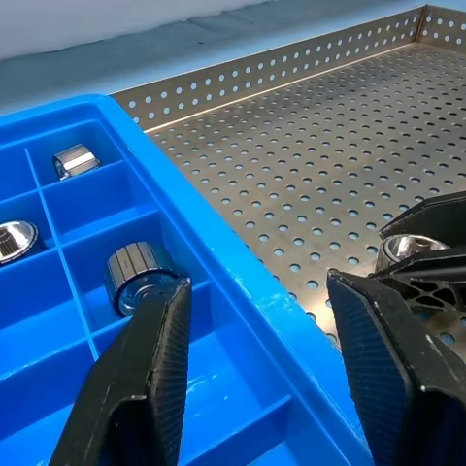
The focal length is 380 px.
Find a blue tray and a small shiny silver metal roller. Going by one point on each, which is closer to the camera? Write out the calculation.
Blue tray: pixel (23, 329), depth: about 19.0 cm
Small shiny silver metal roller: pixel (75, 160), depth: about 23.5 cm
Compare the depths: 19.0 < 23.5
Answer: blue tray
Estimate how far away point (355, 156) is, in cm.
29.9
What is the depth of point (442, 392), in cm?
6.1
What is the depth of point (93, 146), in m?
0.270
